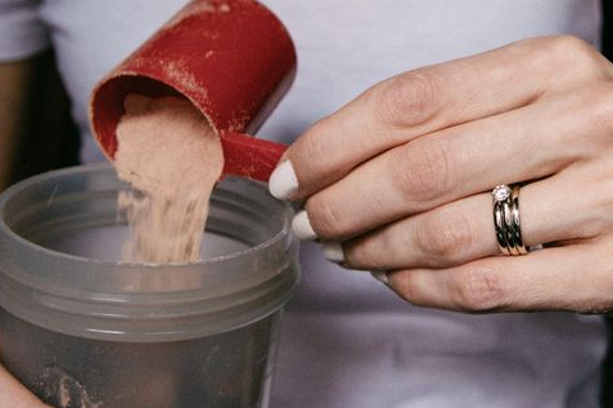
(1) What is the distance between the camera and the red plastic scoop (cm)?
Solution: 42.1
